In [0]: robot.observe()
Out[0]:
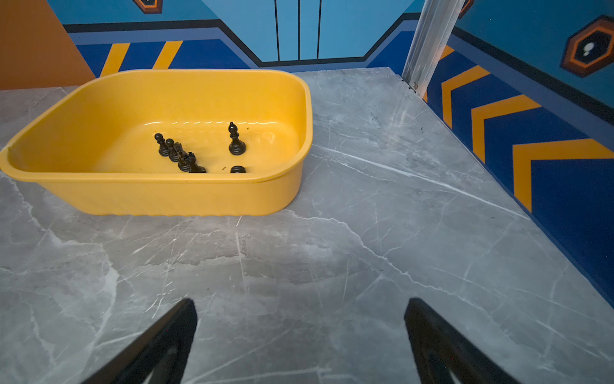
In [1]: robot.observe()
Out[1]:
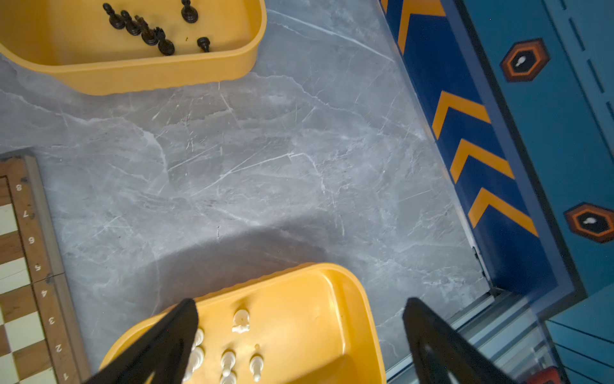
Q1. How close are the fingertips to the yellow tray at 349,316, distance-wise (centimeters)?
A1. 20.2cm

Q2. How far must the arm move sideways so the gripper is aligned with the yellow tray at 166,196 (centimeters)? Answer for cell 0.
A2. 10.2cm to the left

